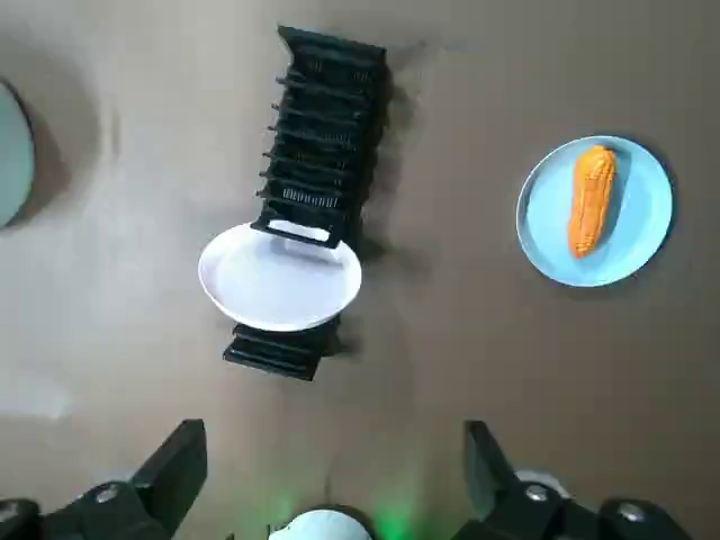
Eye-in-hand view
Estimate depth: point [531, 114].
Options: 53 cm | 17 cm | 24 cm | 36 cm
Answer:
53 cm
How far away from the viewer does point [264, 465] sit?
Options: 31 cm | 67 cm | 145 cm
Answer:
67 cm
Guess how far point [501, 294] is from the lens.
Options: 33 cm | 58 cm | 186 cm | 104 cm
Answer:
58 cm
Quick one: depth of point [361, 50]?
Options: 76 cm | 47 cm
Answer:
47 cm
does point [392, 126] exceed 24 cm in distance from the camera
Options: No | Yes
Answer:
Yes
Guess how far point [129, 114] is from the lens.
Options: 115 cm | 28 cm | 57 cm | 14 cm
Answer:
57 cm
